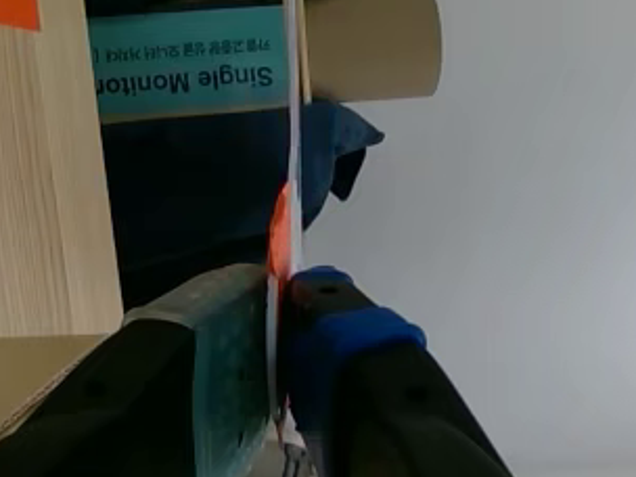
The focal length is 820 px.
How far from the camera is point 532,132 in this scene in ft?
4.188

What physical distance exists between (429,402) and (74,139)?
1.312 ft

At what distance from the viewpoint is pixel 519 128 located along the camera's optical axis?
127.0cm

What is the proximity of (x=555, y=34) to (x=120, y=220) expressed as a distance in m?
0.775

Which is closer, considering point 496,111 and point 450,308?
point 496,111

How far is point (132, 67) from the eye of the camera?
0.555m

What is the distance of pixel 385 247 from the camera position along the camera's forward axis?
5.119ft

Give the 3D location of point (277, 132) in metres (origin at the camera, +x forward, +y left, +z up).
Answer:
(0.551, 0.027, 0.070)

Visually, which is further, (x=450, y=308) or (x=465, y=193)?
(x=450, y=308)

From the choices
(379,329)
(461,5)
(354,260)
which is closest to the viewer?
(379,329)

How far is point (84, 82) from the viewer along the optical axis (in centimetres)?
47.5

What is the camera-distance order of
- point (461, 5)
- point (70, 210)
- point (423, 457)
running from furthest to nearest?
point (461, 5) > point (70, 210) > point (423, 457)

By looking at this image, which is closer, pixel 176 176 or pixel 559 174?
pixel 176 176

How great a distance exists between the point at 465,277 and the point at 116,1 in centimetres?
119.1

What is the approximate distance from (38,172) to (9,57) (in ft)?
0.185

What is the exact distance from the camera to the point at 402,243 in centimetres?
155.0

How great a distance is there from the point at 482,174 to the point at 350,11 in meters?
0.810

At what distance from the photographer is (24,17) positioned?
1.339 feet

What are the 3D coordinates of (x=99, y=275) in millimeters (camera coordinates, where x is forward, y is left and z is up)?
(476, 125, -21)

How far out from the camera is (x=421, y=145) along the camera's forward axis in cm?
131.9

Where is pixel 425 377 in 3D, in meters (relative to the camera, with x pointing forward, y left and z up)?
(0.095, -0.013, -0.016)

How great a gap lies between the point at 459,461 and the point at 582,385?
2.055 metres

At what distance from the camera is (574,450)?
236.6 cm
